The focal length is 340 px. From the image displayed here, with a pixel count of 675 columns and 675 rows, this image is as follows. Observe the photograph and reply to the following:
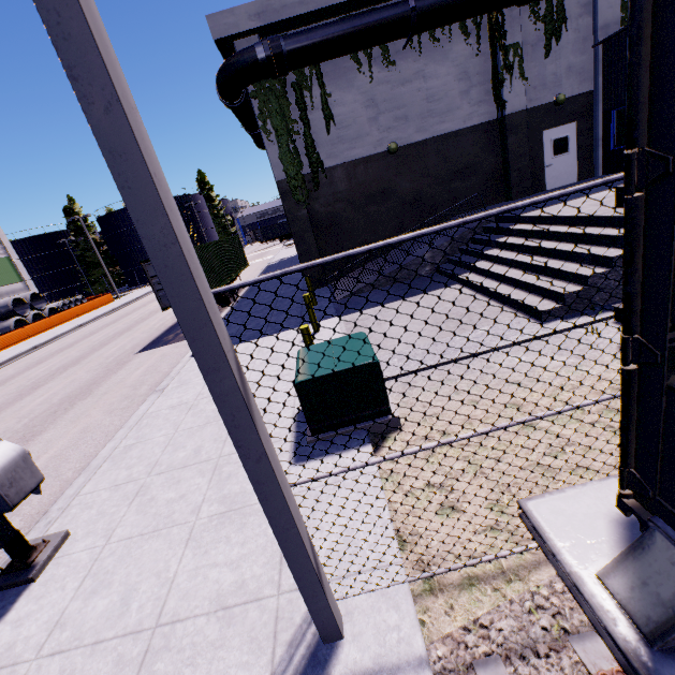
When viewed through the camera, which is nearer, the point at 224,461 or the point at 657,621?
the point at 657,621

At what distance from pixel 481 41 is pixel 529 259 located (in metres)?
11.0

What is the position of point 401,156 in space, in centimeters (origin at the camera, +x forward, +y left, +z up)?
(1503, -283, 798)

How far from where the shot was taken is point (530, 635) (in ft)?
8.69

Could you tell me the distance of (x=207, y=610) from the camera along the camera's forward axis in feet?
11.2

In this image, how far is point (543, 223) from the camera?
1015 centimetres

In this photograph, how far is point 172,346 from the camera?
47.9 feet

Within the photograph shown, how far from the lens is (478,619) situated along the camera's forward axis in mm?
2866

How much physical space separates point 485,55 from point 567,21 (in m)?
3.25

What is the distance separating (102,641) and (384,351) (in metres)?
6.26

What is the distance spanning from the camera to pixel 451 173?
1542cm

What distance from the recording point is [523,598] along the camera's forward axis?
2919 mm

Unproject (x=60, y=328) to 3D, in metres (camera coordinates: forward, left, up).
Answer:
(29.15, 23.53, 0.74)

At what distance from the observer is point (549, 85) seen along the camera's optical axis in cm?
1430

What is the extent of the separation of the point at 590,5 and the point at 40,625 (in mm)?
23070

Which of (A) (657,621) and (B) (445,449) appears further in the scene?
(B) (445,449)

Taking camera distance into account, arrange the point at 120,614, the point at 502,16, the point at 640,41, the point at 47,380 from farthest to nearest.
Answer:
the point at 47,380 > the point at 502,16 > the point at 120,614 > the point at 640,41

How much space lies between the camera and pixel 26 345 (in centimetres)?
2541

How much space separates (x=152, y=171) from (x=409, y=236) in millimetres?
1426

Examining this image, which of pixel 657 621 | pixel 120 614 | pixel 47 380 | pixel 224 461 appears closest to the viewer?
pixel 657 621

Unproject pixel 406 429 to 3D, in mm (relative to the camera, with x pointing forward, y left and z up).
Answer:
(5341, -1066, -1430)

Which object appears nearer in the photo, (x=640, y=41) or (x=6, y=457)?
(x=640, y=41)

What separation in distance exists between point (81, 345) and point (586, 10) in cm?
2962
